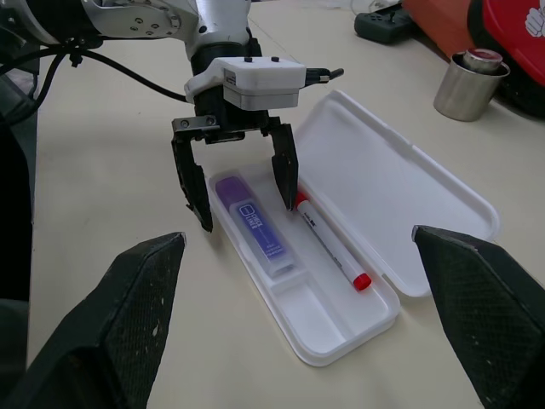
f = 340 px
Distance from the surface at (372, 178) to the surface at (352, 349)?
The distance separating the surface at (352, 349) and the surface at (372, 178) is roughly 5.6 in.
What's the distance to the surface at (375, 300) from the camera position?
In camera coordinates, the surface at (375, 300) has a depth of 10.4 in.
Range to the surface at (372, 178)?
The camera is separated from the surface at (372, 178) by 11.6 in.
